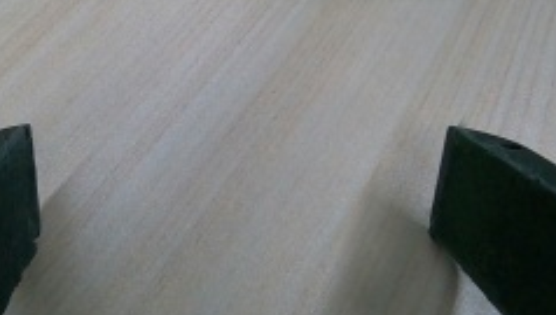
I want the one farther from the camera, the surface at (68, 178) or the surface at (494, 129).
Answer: surface at (494, 129)
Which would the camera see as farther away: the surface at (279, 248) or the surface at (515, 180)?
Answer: surface at (279, 248)
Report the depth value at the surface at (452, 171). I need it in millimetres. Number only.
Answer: 90
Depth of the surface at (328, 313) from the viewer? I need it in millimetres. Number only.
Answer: 101
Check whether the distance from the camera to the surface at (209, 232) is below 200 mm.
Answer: Yes.
